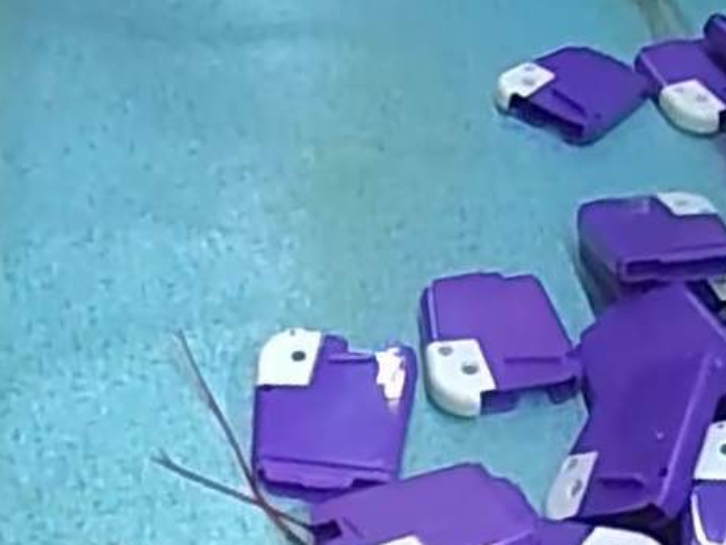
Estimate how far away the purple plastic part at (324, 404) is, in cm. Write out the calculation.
Opposite edges: (316, 330), (316, 501)
Actual size ≈ 5.5 cm
Apparent size = 501 − 330 = 171 px
Focal length ≈ 1230 px
Depth = focal length × actual size ÷ apparent size = 1230 × 5.5 ÷ 171 = 39.6 cm
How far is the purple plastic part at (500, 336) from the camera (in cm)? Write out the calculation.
Opposite edges: (420, 348), (576, 348)
Actual size ≈ 5.5 cm
Apparent size = 576 − 420 = 156 px
Depth = focal length × actual size ÷ apparent size = 1230 × 5.5 ÷ 156 = 43.4 cm
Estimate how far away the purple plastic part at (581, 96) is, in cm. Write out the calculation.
Opposite edges: (514, 65), (626, 119)
Actual size ≈ 5.6 cm
Apparent size = √((626 − 514)² + (119 − 65)²) = 124 px
Depth = focal length × actual size ÷ apparent size = 1230 × 5.6 ÷ 124 = 55.5 cm
